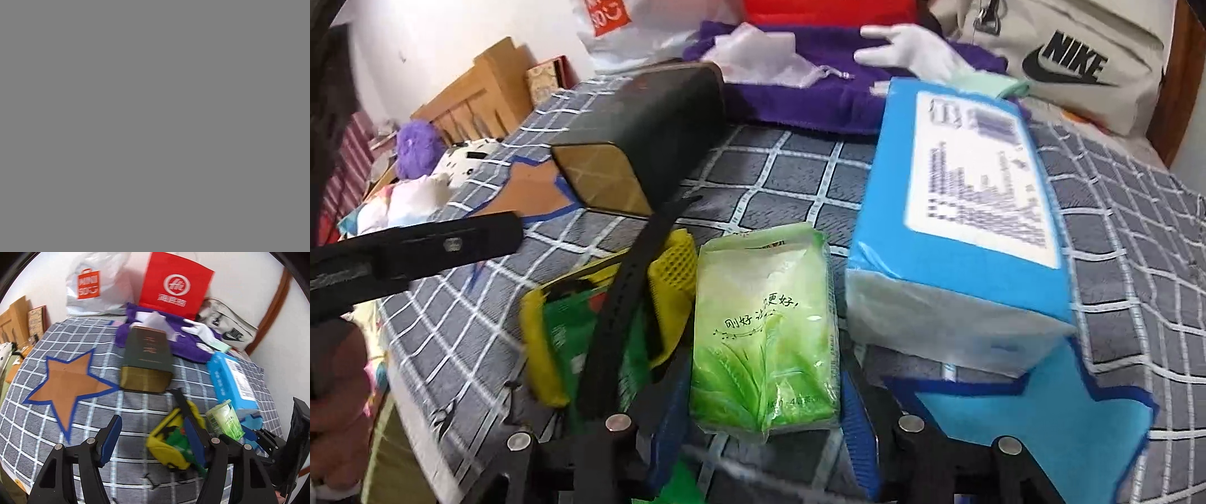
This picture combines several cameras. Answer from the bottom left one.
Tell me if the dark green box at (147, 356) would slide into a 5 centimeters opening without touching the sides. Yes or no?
No
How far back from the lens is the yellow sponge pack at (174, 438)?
~14.9 centimeters
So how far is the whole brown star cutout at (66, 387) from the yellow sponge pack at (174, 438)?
~19.7 centimeters
